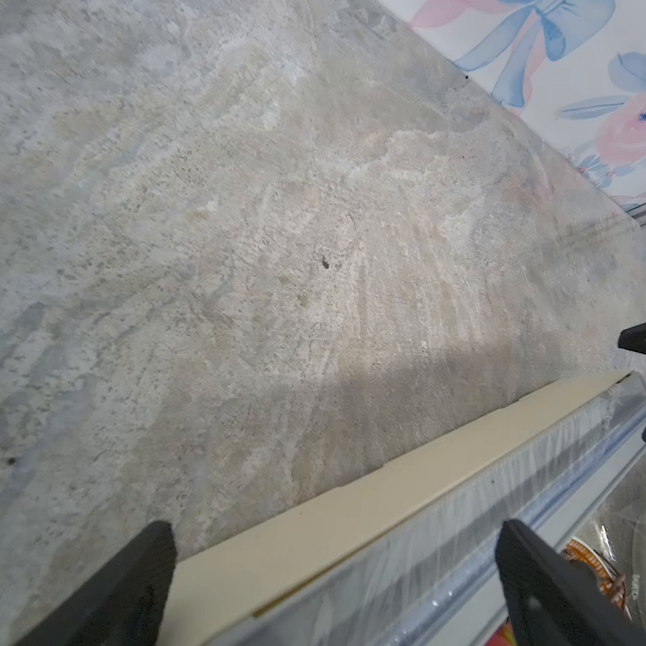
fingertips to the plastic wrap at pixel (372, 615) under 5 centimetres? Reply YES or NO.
YES.
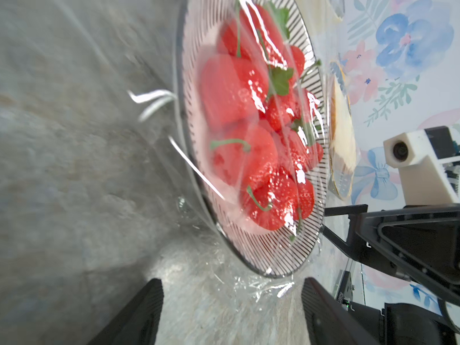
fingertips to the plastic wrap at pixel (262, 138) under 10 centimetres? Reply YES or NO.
YES.
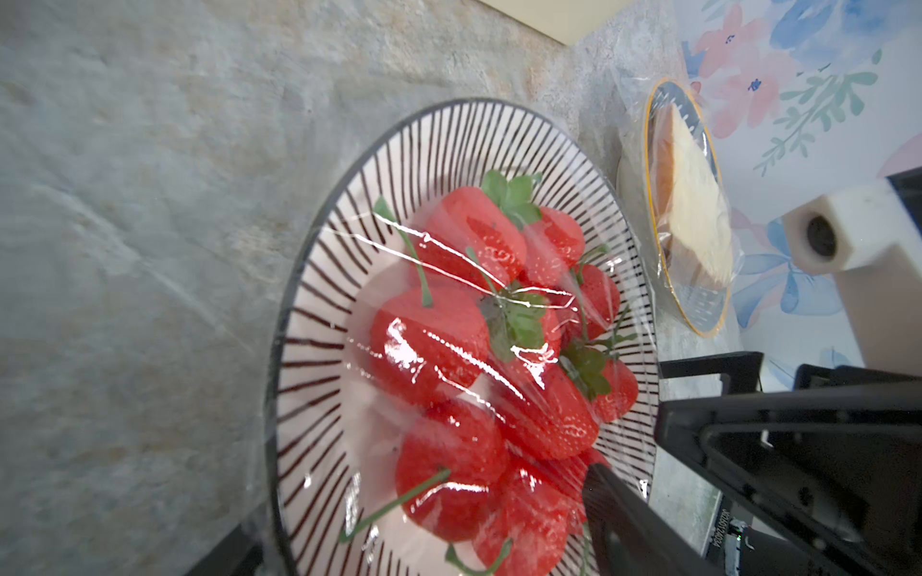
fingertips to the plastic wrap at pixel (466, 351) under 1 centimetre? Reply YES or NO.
NO.
